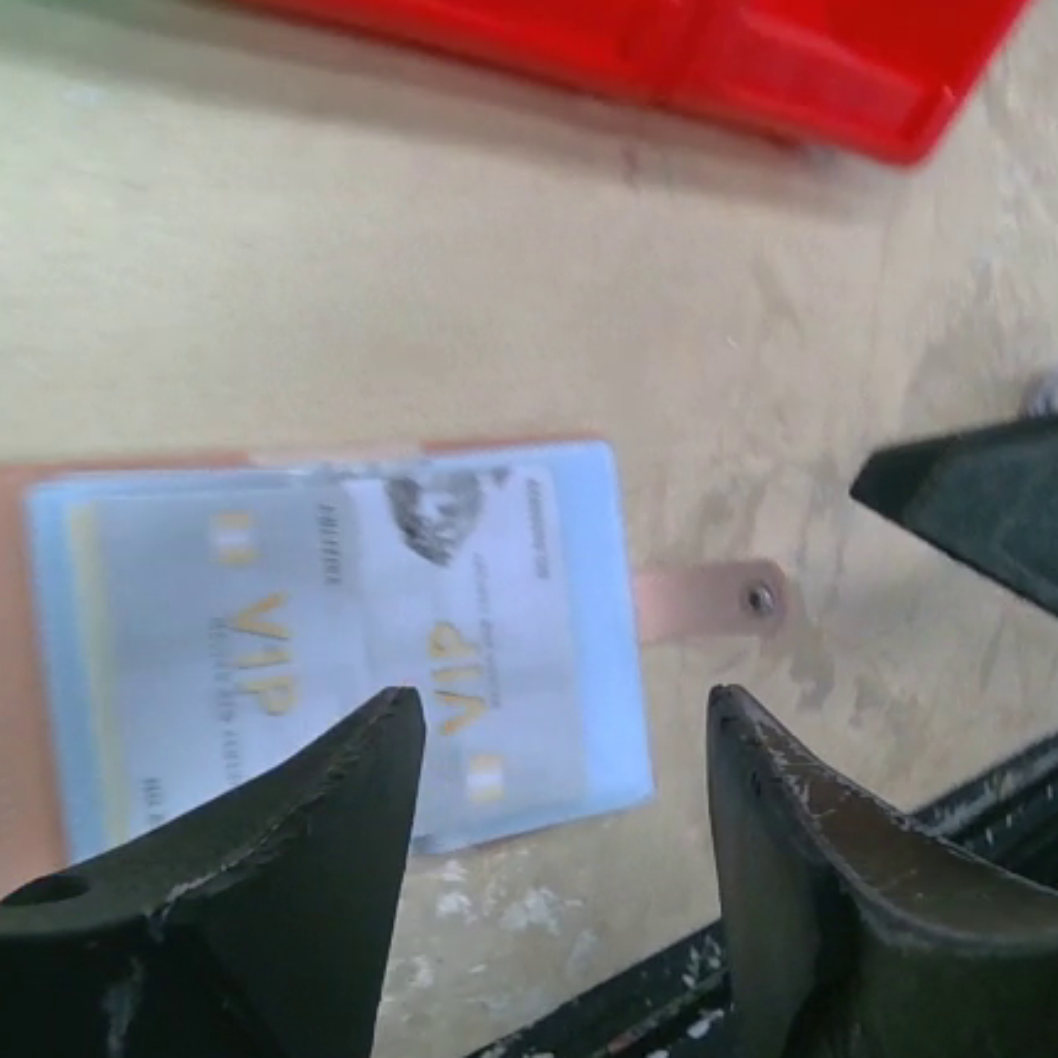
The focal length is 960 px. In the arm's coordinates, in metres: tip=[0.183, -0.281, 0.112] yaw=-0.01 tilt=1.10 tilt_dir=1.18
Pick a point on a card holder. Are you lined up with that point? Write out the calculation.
Card holder: pixel (321, 638)
Spot straight below the gripper: (332, 698)
Error right in the picture ≈ -0.007 m
Error up in the picture ≈ 0.014 m
Picture right, in the arm's axes = (cos(yaw), sin(yaw)) = (cos(-0.01), sin(-0.01)) = (1.000, -0.010)
Picture up, in the arm's axes = (-sin(yaw), cos(yaw)) = (0.010, 1.000)
Move = error right × picture right + error up × picture up = -0.007 × (1.000, -0.010) + 0.014 × (0.010, 1.000) = (-0.007, 0.014) m
Goal = tip + move = (0.183, -0.281) + (-0.007, 0.014) = (0.176, -0.267) m
Length of the move = √((-0.007)² + 0.014²) = 0.016 m
Lined up (within 0.02 m)? 0.016 < 0.02, so yes
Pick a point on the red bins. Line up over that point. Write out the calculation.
Red bins: pixel (631, 11)
Spot straight below the gripper: (332, 698)
Error right in the picture ≈ 0.050 m
Error up in the picture ≈ 0.173 m
Picture right, in the arm's axes = (cos(yaw), sin(yaw)) = (cos(-0.01), sin(-0.01)) = (1.000, -0.010)
Picture up, in the arm's axes = (-sin(yaw), cos(yaw)) = (0.010, 1.000)
Move = error right × picture right + error up × picture up = 0.050 × (1.000, -0.010) + 0.173 × (0.010, 1.000) = (0.052, 0.172) m
Goal = tip + move = (0.183, -0.281) + (0.052, 0.172) = (0.235, -0.109) m
Length of the move = √(0.052² + 0.172²) = 0.180 m
Lined up before the move (within 0.02 m)? 0.180 ≥ 0.02, so no
